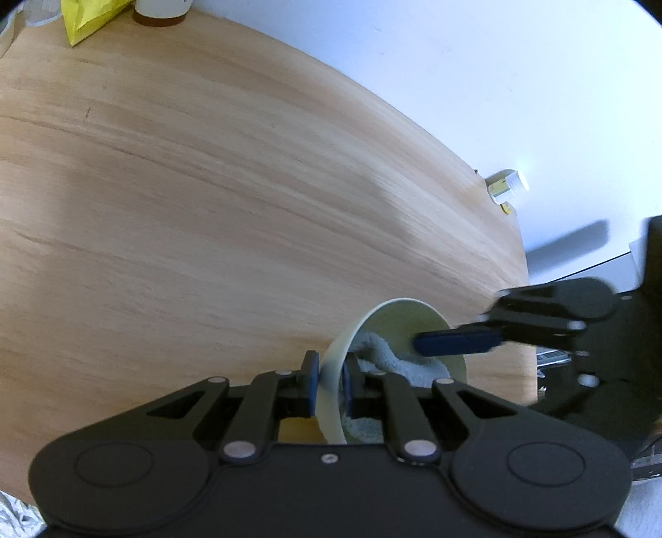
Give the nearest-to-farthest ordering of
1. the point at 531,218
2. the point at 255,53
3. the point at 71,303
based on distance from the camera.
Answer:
the point at 71,303 → the point at 255,53 → the point at 531,218

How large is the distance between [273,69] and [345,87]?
0.112 meters

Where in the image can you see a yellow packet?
(89, 16)

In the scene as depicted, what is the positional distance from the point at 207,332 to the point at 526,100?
1.893 ft

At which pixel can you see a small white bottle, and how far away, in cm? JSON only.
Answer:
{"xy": [507, 186], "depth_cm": 54.2}

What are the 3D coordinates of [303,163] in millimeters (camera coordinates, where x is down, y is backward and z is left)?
(-111, -291, 27)

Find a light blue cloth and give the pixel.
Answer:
[396,364]

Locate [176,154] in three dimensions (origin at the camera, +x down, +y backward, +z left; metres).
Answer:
(-0.098, -0.213, 0.123)

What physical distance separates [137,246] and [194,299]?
0.179ft

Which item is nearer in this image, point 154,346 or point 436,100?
point 154,346

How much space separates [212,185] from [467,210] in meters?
0.396

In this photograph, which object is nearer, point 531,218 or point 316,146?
point 316,146

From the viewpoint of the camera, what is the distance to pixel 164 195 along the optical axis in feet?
0.656

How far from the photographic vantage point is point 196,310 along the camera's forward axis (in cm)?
19.5

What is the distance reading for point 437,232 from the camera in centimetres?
38.9

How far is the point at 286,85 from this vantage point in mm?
311

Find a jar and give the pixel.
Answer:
[159, 13]

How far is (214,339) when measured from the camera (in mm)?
196

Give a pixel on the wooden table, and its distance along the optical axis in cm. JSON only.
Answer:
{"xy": [206, 186], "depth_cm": 22.3}

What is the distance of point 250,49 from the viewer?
296 mm

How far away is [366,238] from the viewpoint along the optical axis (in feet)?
1.011

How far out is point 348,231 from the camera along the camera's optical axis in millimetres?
297

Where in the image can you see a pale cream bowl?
(396, 326)
